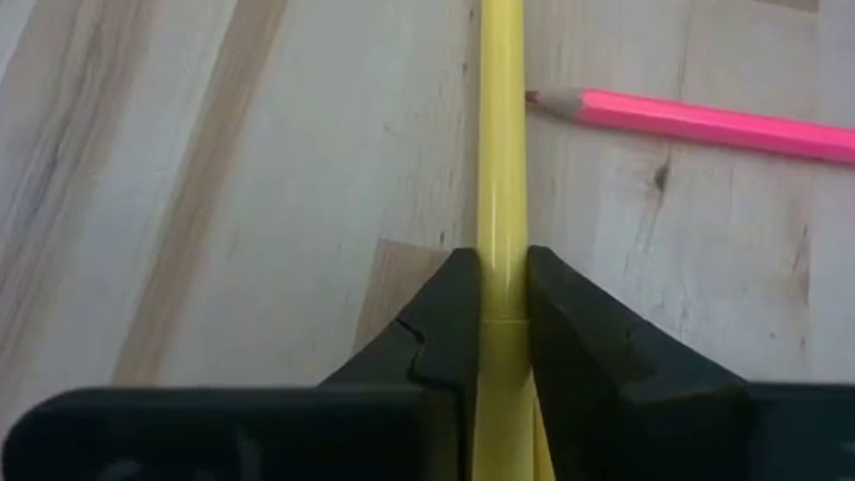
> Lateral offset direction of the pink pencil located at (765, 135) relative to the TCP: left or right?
right
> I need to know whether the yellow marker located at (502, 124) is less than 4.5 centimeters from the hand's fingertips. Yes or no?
yes
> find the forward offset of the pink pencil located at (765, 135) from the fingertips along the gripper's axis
0.008 meters
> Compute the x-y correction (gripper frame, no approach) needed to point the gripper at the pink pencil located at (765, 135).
0.053 meters to the right, 0.026 meters up
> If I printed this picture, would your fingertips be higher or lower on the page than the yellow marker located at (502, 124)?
lower
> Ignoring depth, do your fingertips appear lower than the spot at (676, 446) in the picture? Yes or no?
no
